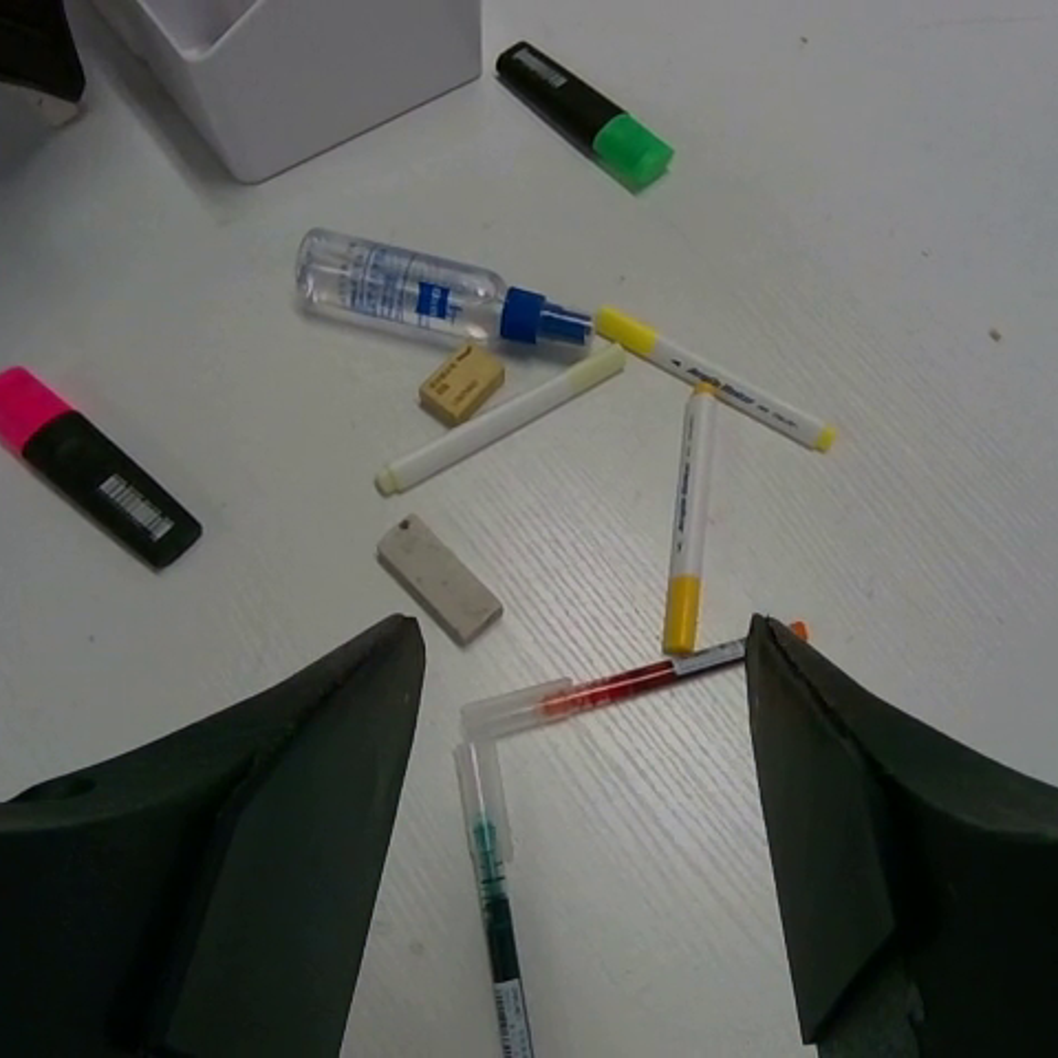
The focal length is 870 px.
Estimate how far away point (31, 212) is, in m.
0.392
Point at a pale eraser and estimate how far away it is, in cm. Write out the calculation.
Location: (415, 556)
Endpoints: (389, 532), (484, 627)
Span in pixels = sqrt((484 - 389)**2 + (627 - 532)**2) = 134 px
Physical span ~ 5.4 cm
Distance from the camera = focal length * physical span / span in pixels = 870 * 5.4 / 134 = 35.1 cm
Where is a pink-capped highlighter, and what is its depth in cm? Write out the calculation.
Location: (87, 468)
Endpoints: (62, 492), (109, 439)
Span in pixels = sqrt((109 - 62)**2 + (492 - 439)**2) = 71 px
Physical span ~ 2.7 cm
Distance from the camera = focal length * physical span / span in pixels = 870 * 2.7 / 71 = 33.1 cm
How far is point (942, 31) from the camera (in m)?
0.501
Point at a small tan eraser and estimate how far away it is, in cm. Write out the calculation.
Location: (459, 386)
Endpoints: (434, 413), (493, 354)
Span in pixels = sqrt((493 - 434)**2 + (413 - 354)**2) = 83 px
Physical span ~ 3.7 cm
Distance from the camera = focal length * physical span / span in pixels = 870 * 3.7 / 83 = 38.8 cm
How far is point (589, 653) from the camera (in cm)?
34.8
